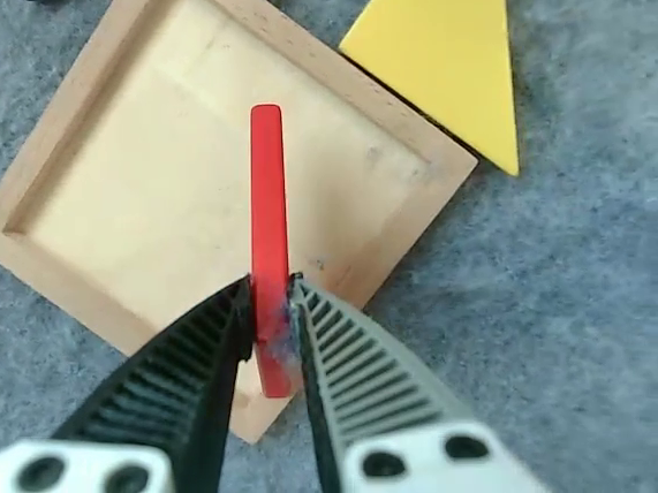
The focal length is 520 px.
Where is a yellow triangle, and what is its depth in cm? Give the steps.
Position in the image: (451, 44)
Opposite edges: (361, 65), (509, 54)
Size in the image = sqrt((509 - 361)^2 + (65 - 54)^2) = 148 px
Actual size: about 4.3 cm
Depth = focal length * actual size / size in the image = 520 * 4.3 / 148 = 15.1 cm
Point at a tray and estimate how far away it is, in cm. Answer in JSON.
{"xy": [78, 95], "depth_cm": 16.5}
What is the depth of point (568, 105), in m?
0.160
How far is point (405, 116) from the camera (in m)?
0.158
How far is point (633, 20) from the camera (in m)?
0.156
